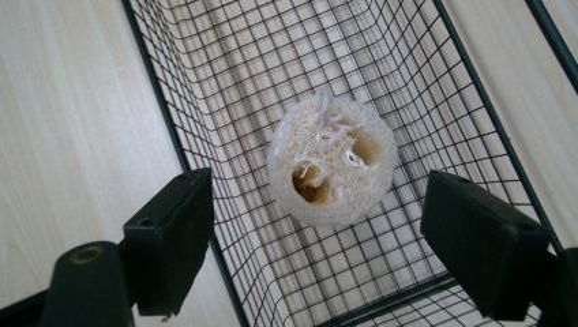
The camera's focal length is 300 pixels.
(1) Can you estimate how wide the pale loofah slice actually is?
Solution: ~2.4 in
